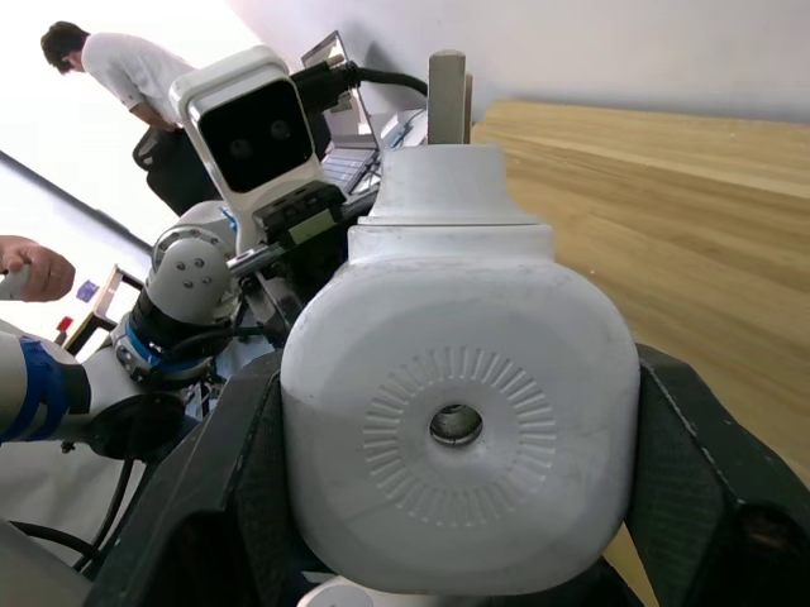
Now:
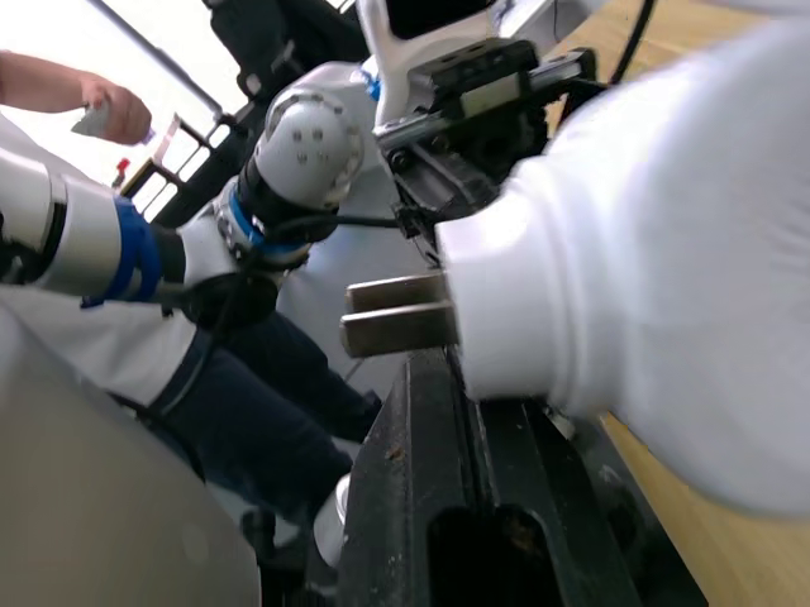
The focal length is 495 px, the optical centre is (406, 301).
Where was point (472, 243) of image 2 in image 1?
moved
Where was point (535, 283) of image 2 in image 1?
moved
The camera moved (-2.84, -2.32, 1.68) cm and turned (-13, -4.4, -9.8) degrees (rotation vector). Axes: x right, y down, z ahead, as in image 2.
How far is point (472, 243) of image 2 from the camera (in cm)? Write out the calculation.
Same point in image 1: it moved, so can't triangulate
Estimated depth ≈ 6.7 cm
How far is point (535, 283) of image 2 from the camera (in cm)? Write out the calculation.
Same point in image 1: it moved, so can't triangulate
Estimated depth ≈ 6.2 cm
